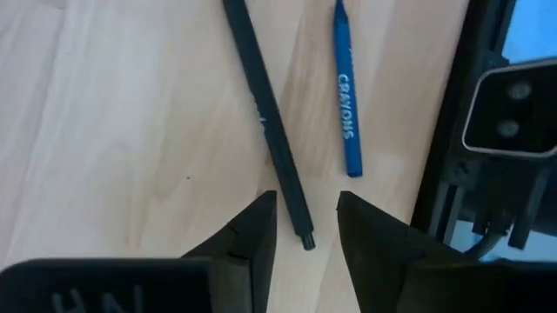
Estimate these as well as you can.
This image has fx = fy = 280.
Operator: What's the move from fingertips to the blue crayon at <346, 96>, per gripper axis, in cm? No need to be exact.
Robot: Right by 2 cm / up by 4 cm / forward by 4 cm.
Operator: How would you describe where the black pen at <270, 122> is, relative to the fingers, on all three gripper axes, in cm? No need to be exact.
Robot: Left by 2 cm / up by 3 cm / forward by 4 cm.
